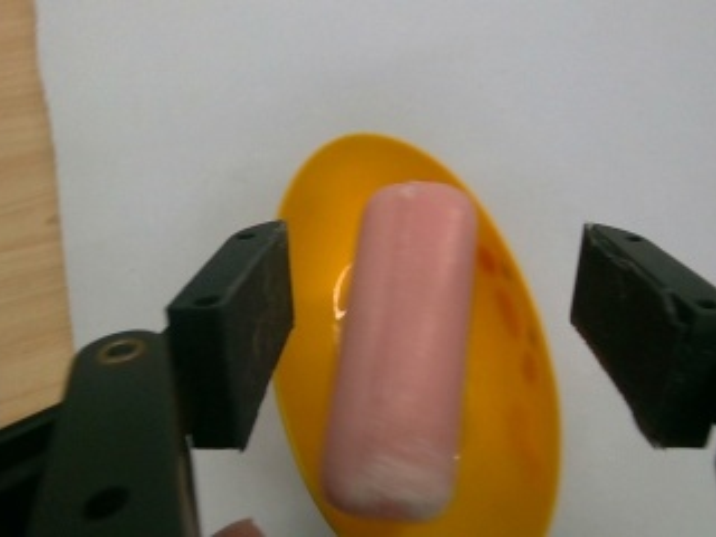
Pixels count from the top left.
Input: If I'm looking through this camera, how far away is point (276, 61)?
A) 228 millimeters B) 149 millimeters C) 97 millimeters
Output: A
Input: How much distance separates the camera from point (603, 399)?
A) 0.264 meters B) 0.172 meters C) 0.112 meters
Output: B
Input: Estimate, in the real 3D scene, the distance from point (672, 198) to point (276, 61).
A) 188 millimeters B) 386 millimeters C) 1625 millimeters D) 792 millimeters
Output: A
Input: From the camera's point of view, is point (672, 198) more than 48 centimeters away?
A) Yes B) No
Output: B
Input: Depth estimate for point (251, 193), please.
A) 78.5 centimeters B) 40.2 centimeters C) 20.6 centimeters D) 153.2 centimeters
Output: C
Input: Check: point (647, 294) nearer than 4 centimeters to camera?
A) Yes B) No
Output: B
